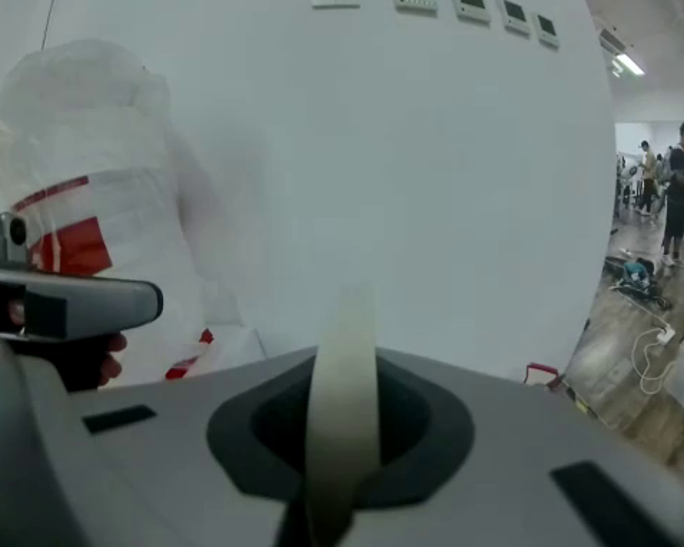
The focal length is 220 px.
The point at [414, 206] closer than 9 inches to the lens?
no

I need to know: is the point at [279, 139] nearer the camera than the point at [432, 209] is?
yes

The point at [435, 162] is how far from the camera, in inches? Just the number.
13.6

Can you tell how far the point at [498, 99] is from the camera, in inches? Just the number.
11.6

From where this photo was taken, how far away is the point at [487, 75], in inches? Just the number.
10.7

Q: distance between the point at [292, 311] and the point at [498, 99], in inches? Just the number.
24.5

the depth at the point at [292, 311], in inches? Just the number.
17.2

